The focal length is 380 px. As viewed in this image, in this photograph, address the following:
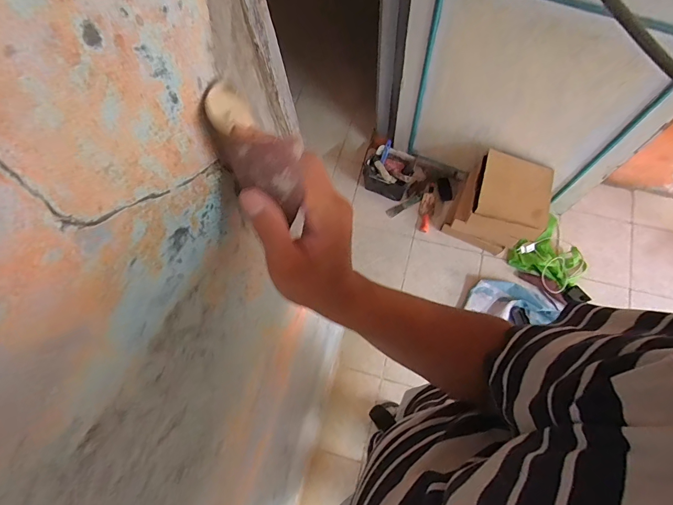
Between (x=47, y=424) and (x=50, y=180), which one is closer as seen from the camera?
(x=50, y=180)

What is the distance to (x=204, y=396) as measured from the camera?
352mm

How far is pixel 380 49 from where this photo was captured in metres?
1.32

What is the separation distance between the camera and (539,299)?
153.5cm

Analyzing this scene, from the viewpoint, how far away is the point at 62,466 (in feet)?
0.64

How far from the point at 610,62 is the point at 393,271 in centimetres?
106.7

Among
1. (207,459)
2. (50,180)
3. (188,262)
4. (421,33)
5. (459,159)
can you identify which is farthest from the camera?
(459,159)

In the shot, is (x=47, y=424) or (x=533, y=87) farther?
(x=533, y=87)

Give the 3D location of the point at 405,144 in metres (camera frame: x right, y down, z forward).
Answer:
(0.317, -0.491, 1.695)

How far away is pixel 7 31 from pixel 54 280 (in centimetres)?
9.2

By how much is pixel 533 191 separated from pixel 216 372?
1.39 meters

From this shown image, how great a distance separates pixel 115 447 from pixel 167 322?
3.06 inches

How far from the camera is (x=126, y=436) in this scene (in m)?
0.25

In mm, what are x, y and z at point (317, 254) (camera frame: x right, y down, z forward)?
(-14, 1, 282)

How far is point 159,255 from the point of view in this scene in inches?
9.06

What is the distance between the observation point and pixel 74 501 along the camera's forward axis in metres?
0.21

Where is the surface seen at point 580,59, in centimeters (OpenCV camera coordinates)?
(68.2, -54.0, 102.2)

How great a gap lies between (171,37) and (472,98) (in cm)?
131.6

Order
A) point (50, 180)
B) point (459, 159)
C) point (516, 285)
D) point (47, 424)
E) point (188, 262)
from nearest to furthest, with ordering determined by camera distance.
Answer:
point (50, 180), point (47, 424), point (188, 262), point (516, 285), point (459, 159)

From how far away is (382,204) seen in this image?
1.71 meters

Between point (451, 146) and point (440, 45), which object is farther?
point (451, 146)

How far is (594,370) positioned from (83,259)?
29.4 cm

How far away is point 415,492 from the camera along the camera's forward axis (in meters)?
0.33
